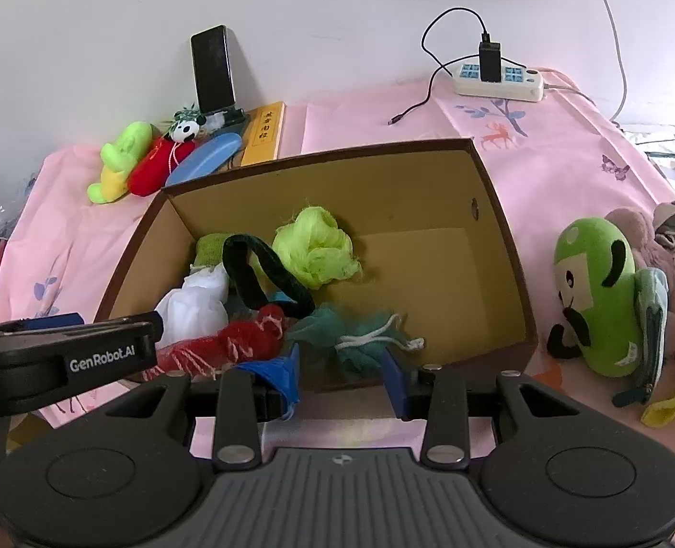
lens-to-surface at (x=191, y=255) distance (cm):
39.7
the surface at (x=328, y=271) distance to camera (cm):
32.7
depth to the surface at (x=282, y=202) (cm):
35.6
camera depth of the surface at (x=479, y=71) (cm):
54.1
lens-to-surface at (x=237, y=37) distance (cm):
53.4
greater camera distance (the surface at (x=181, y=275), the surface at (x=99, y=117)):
surface at (x=99, y=117)
